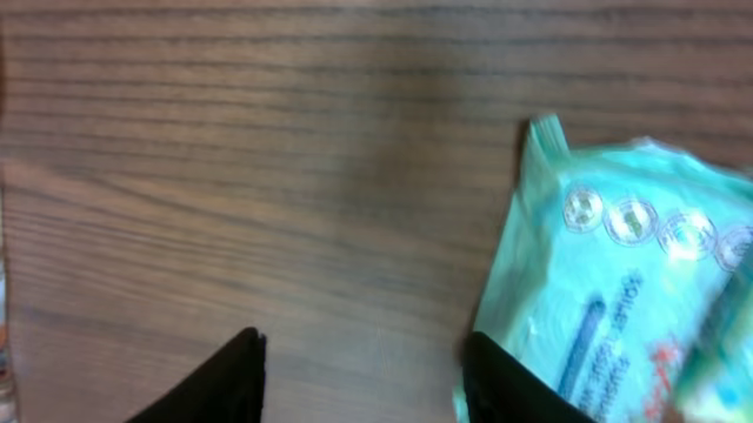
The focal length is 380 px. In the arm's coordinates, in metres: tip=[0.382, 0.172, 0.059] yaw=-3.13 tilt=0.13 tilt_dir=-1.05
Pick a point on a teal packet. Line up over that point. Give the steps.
Teal packet: at (631, 216)
Where the gripper would land: (384, 247)
Gap right in the image ≈ 0.086 m
Gap up in the image ≈ 0.020 m
Image right, in the arm's axes = (cos(yaw), sin(yaw)) = (cos(-3.13), sin(-3.13)) = (-1.000, -0.012)
Image up, in the arm's axes = (-sin(yaw), cos(yaw)) = (0.012, -1.000)
Move = gap right × image right + gap up × image up = 0.086 × (-1.000, -0.012) + 0.020 × (0.012, -1.000) = (-0.086, -0.021) m
Target = tip + move = (0.382, 0.172) + (-0.086, -0.021) = (0.296, 0.151) m
Distance to move = √((-0.086)² + (-0.021)²) = 0.089 m
Lined up already (within 0.02 m)? 0.089 ≥ 0.02, so no
